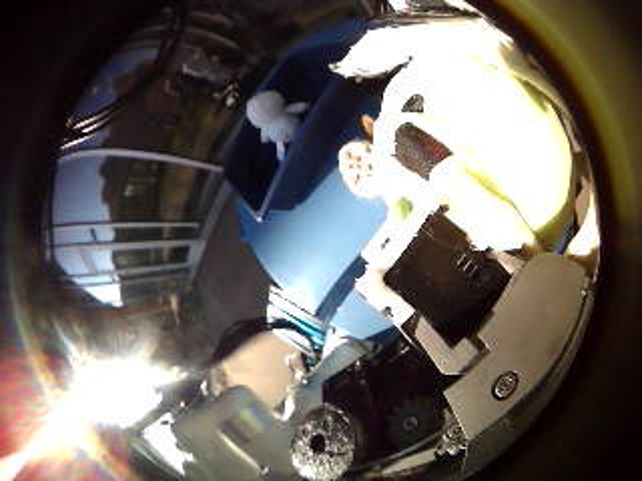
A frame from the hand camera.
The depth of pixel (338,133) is 0.269 meters.
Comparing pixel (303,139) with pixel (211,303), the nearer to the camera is pixel (303,139).
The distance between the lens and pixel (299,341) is 0.409 meters.
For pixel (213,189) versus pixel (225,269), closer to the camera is pixel (213,189).
